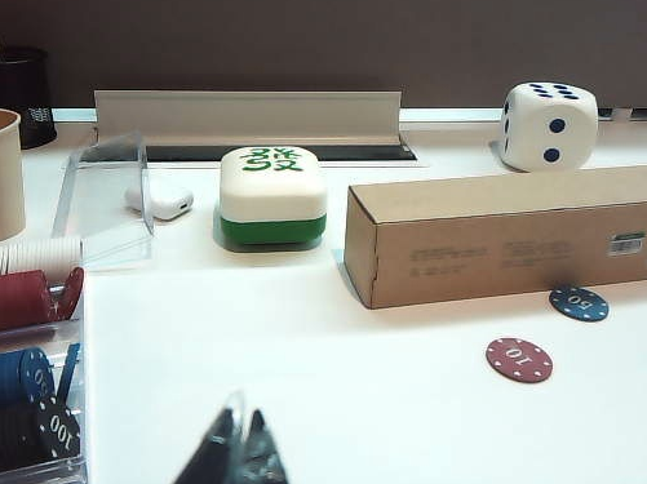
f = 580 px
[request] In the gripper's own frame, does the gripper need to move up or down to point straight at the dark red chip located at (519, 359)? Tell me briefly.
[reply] The gripper should go down.
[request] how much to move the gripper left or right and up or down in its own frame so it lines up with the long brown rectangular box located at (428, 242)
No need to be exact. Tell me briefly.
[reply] Go 95 millimeters right and 136 millimeters down.
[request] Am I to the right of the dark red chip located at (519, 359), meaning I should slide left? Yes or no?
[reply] no
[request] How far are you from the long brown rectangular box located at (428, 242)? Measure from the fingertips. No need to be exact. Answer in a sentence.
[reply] The gap between the jaw tips and the long brown rectangular box is about 313 millimeters.
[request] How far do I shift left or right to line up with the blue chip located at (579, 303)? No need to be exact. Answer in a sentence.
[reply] The lateral move that lines the hand up with the blue chip located at (579, 303) is 205 millimeters right.
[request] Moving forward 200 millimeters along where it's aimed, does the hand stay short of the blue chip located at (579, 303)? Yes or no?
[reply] yes
